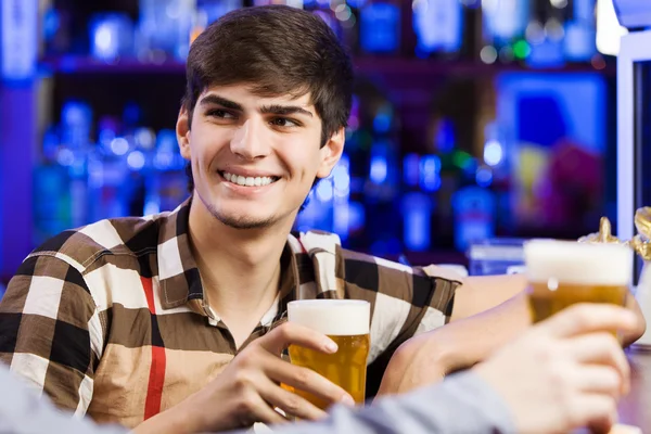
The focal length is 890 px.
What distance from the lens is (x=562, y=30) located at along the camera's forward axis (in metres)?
3.51

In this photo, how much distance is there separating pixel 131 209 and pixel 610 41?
1918mm

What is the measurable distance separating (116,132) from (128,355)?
207 cm

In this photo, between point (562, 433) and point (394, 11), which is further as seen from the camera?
point (394, 11)

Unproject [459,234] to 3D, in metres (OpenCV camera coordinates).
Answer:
(0.52, 0.07, 3.45)

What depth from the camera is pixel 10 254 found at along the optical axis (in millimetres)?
3344

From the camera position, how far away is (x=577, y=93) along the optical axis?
377cm

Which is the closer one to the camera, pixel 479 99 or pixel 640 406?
pixel 640 406

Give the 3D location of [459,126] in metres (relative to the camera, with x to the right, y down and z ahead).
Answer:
(0.56, -0.38, 3.68)

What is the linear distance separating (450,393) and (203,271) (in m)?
1.05

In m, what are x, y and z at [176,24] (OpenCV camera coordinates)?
(-0.57, -0.74, 3.41)

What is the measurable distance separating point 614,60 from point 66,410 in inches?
107

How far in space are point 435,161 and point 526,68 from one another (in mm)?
495

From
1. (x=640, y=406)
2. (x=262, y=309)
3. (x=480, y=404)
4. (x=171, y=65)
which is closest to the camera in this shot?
(x=480, y=404)

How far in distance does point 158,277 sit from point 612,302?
0.98m

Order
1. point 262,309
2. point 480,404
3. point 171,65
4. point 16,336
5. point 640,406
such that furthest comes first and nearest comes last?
point 171,65 → point 262,309 → point 16,336 → point 640,406 → point 480,404

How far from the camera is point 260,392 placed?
41.9 inches

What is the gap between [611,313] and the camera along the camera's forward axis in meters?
0.77

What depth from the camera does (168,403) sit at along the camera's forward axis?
5.10 ft

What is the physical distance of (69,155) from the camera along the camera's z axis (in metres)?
3.39

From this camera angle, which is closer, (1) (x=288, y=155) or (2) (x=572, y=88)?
(1) (x=288, y=155)

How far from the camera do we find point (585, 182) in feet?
11.8

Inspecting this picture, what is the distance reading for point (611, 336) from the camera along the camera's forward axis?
78 centimetres
